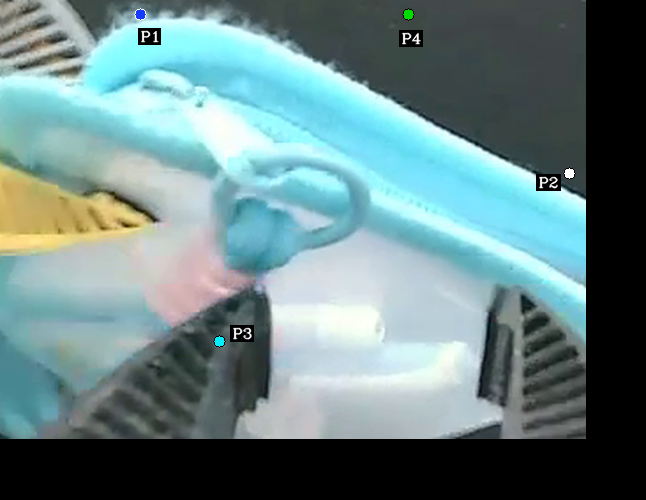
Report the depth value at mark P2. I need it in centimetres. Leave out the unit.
42.3
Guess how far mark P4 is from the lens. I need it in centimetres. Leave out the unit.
46.3
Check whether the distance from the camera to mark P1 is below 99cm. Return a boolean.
true
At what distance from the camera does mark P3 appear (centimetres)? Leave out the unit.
12.0
